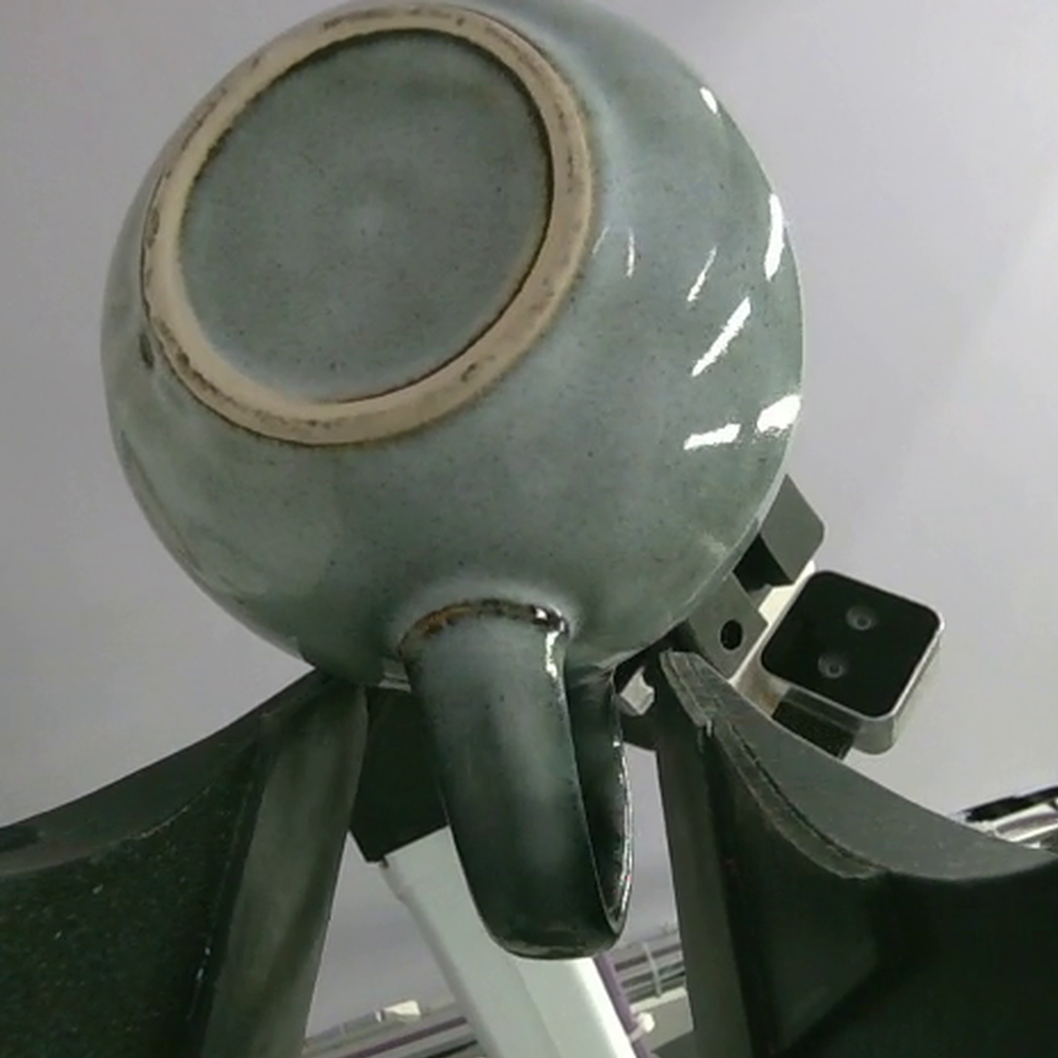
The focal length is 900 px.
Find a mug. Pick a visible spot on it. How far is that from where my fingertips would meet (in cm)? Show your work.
Where the fingertips would meet: pixel (505, 670), depth ≈ 14.9 cm
Mug: pixel (457, 343), depth ≈ 9.2 cm
Ahead = object depth - fingertip depth = 9.2 - 14.9 = -5.7 cm
Right of the fingertips ≈ -0.2 cm
Down from the fingertips ≈ -4.1 cm
Total distance = √(ahead² + right² + down²) = √((-5.7)² + (-0.2)² + (-4.1)²) = 7.0 cm
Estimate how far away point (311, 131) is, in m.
0.100
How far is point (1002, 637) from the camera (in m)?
0.724
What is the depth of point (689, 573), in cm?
10.7
